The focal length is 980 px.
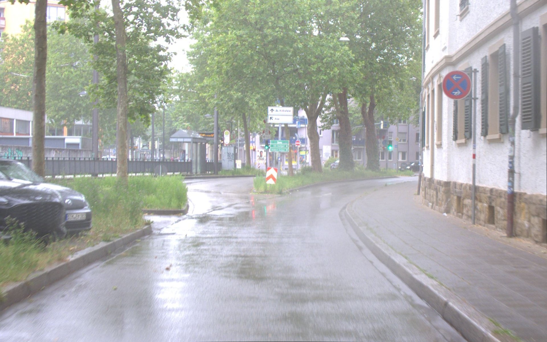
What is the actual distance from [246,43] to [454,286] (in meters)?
44.8

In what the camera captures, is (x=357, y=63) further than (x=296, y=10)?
Yes

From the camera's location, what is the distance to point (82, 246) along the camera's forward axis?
1372 centimetres

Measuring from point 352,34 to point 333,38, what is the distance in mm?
1139

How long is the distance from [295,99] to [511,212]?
39.4 metres

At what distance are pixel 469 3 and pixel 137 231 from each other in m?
7.91

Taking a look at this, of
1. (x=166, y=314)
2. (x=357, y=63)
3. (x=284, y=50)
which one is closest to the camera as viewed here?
(x=166, y=314)

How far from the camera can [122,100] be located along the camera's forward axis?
30905mm

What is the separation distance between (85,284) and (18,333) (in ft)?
10.1

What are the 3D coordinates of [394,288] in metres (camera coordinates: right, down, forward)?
(1.37, 1.34, 10.84)

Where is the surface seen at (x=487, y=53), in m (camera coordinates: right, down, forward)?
(4.42, -2.32, 19.97)

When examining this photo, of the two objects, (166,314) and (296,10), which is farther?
(296,10)

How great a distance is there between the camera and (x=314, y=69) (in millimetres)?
56017

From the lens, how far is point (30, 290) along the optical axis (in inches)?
401

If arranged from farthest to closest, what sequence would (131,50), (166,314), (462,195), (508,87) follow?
1. (131,50)
2. (462,195)
3. (508,87)
4. (166,314)

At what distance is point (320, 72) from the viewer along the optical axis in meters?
56.1

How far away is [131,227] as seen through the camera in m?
17.9

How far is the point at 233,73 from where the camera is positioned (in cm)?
5548

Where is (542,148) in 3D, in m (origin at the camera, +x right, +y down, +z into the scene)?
(4.19, -0.30, 15.10)

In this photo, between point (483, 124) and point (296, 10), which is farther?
point (296, 10)

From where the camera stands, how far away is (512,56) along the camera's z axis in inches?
668

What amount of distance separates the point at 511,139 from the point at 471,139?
4.63m

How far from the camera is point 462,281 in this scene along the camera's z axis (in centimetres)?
1004
